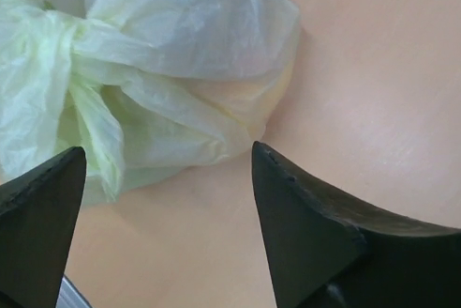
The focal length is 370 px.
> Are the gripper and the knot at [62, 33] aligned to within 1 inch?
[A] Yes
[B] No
B
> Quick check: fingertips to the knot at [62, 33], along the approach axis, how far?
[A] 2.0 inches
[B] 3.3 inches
B
